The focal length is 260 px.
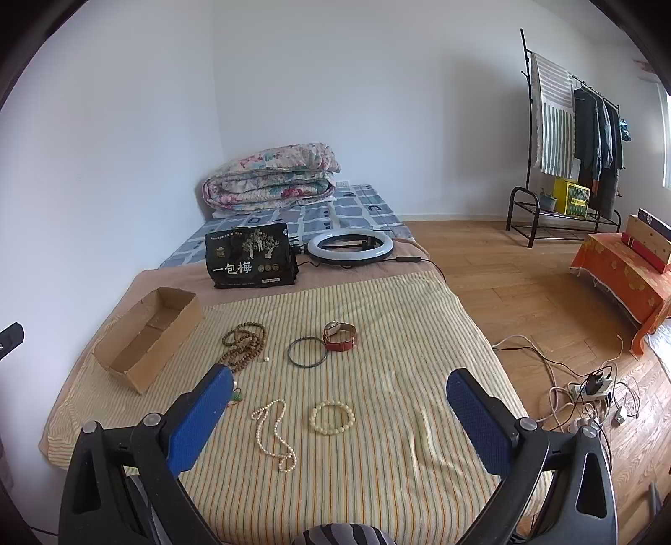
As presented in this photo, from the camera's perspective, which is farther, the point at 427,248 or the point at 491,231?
the point at 491,231

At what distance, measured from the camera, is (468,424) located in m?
0.081

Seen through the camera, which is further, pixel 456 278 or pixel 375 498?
pixel 456 278

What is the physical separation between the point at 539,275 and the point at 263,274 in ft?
4.835

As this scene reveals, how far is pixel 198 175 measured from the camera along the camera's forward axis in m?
1.211

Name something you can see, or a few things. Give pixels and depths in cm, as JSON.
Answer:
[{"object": "empty cardboard box", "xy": [146, 335], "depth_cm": 48.8}]

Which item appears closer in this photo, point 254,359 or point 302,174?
point 254,359

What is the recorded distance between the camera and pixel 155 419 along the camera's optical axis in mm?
62

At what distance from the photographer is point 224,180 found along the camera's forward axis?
118.8cm

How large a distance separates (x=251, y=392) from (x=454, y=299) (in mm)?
449

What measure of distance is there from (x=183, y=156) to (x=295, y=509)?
145.8 cm

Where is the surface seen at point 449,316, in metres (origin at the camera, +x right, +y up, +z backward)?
(0.227, -0.050, -0.487)

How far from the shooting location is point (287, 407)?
353mm

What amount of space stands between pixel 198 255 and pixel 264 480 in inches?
34.45

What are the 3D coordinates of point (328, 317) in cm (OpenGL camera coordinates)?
(-1.8, -5.3, -51.2)

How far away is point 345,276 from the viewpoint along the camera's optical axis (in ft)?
2.137

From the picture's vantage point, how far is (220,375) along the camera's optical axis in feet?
0.313

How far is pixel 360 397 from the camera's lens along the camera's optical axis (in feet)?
1.182
